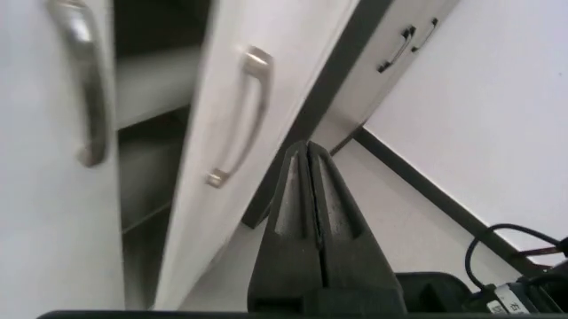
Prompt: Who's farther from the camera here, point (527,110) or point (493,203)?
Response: Point (493,203)

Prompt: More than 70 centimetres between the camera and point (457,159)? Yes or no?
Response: Yes

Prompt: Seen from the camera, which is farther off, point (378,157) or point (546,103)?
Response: Point (378,157)

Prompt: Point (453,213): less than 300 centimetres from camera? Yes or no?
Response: Yes

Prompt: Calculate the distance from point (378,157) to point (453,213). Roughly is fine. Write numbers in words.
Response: Forty-two centimetres

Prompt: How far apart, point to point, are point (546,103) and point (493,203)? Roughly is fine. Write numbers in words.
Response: Forty-three centimetres

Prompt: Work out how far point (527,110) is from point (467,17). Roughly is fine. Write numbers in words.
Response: Thirty-nine centimetres

